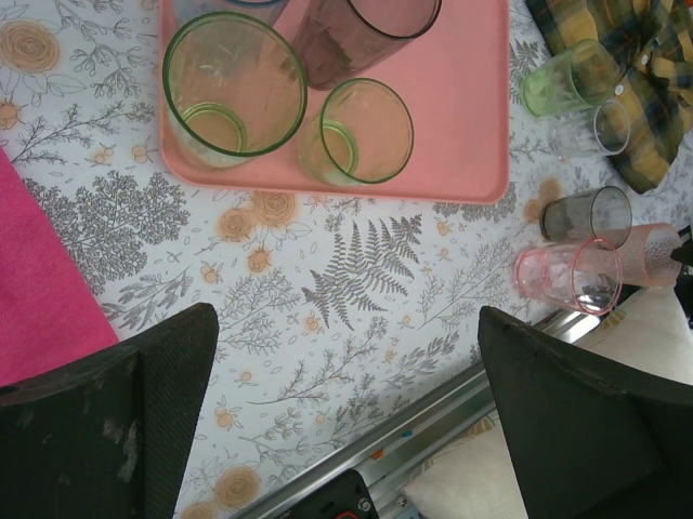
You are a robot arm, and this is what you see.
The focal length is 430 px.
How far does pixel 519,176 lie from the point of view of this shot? approx. 52.5 cm
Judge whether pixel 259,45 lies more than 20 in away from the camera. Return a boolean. false
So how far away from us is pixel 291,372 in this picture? approx. 41.0 cm
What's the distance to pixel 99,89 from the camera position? approx. 33.9 cm
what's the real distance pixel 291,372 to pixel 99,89 approx. 29.6 cm
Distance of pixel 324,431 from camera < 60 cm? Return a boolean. true
